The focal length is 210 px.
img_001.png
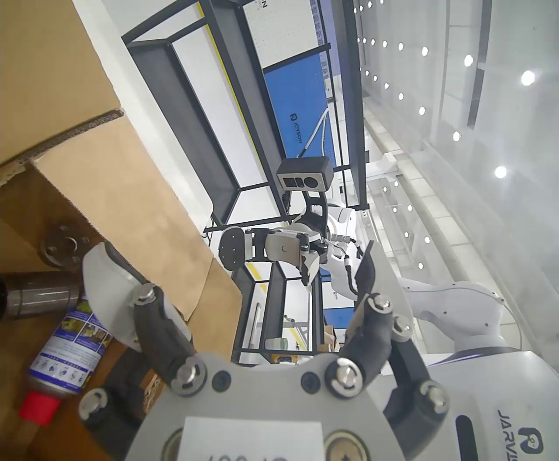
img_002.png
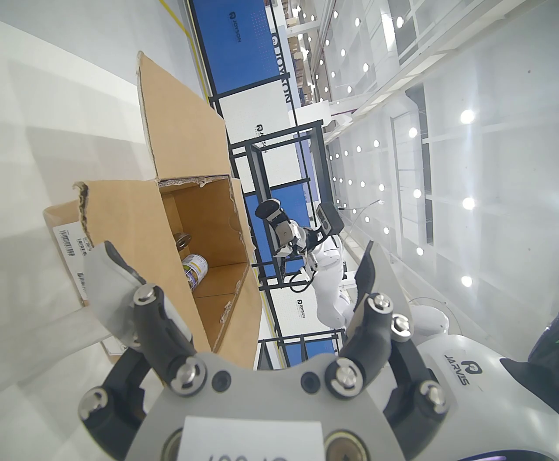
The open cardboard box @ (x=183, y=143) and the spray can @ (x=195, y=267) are 27 cm apart.
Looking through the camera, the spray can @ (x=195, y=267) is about 45 cm away.
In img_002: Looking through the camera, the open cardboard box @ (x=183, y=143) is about 26 cm away.
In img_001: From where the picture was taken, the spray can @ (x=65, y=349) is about 21 cm away.
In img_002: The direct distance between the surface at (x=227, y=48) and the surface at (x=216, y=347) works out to 362 cm.
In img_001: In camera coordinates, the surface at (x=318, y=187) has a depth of 26 cm.
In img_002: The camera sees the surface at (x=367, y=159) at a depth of 575 cm.
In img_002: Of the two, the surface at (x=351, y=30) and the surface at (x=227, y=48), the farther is the surface at (x=351, y=30).
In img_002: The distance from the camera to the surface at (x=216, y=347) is 28 cm.
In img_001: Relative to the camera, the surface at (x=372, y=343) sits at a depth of 7 cm.
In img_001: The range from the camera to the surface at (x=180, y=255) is 28 cm.
